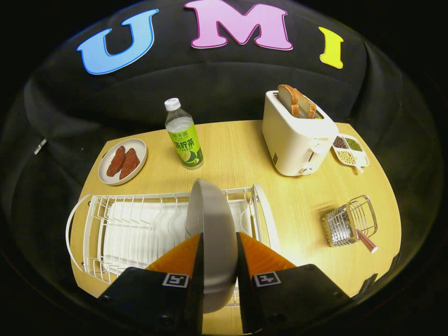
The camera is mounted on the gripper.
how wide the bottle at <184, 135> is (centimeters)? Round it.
6
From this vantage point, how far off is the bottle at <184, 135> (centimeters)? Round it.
30
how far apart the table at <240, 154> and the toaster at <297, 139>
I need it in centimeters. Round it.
19
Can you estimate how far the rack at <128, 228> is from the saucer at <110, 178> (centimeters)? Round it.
20
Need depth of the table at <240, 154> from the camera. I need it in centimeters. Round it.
43
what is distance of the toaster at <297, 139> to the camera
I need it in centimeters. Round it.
26
